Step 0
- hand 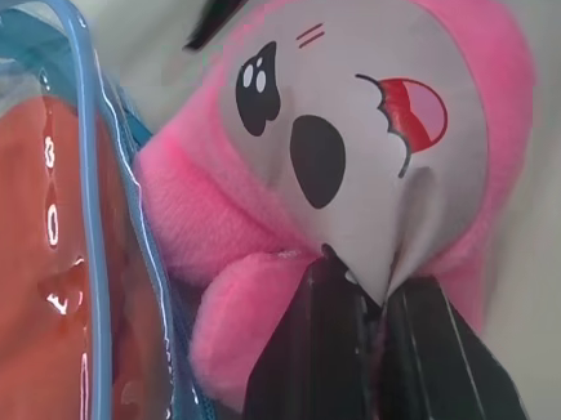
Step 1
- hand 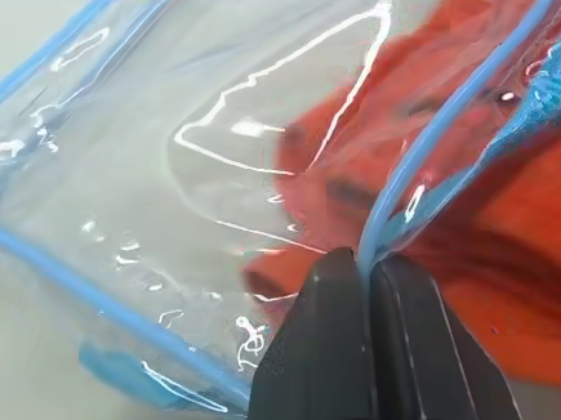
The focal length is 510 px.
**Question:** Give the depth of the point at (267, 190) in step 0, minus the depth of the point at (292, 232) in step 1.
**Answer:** -1.3 inches.

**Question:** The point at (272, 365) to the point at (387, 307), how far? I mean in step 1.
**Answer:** 0.8 inches.

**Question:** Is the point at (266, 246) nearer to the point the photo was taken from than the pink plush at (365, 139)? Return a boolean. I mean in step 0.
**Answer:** False

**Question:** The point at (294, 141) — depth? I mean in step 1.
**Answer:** 5.9 inches.

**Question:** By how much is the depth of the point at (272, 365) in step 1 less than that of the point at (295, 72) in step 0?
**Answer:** 1.1 inches.

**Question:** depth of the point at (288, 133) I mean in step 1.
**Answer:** 6.0 inches.

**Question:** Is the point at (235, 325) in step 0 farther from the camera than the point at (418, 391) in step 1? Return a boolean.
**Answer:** True

